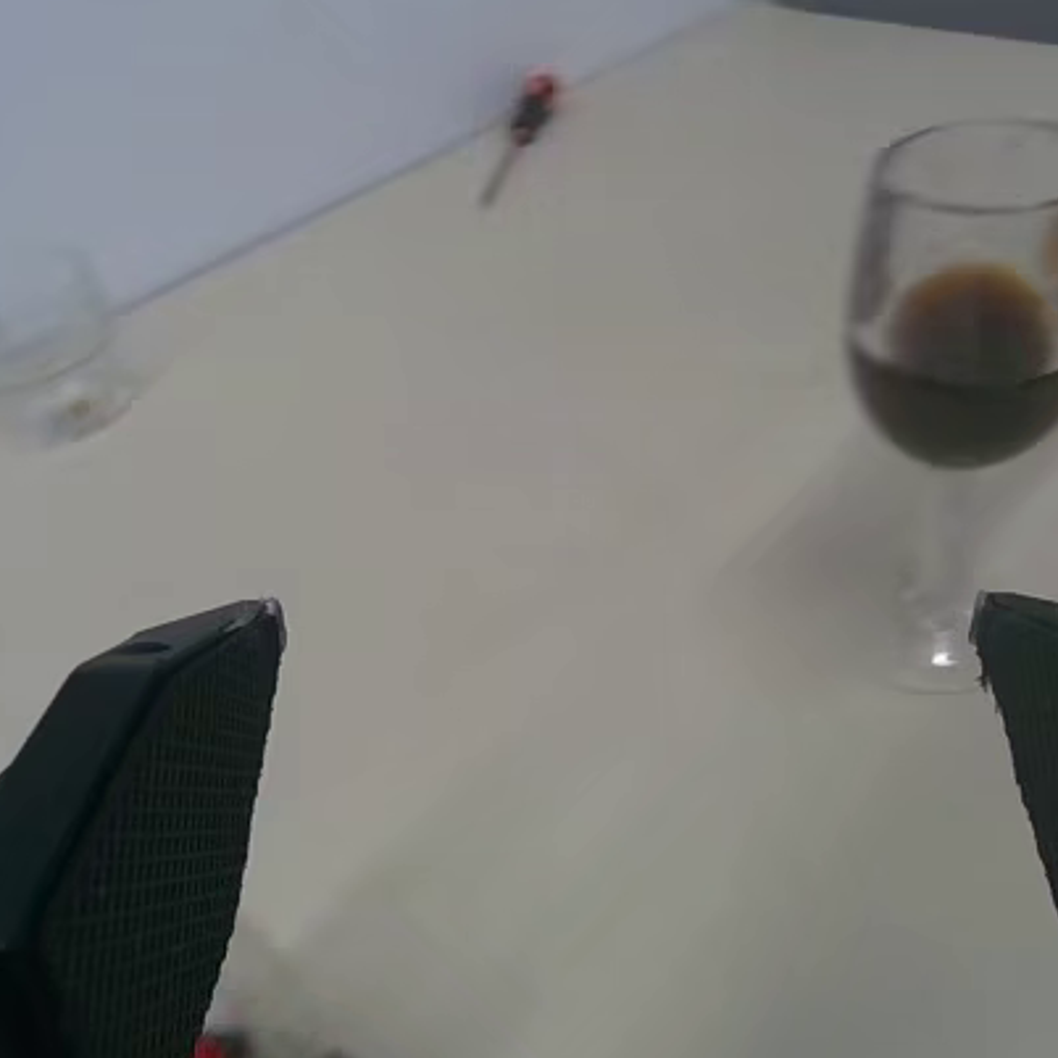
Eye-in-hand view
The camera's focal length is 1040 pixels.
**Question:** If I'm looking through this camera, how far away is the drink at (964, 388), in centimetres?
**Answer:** 27.4

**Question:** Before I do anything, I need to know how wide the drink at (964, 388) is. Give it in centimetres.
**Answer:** 5.5

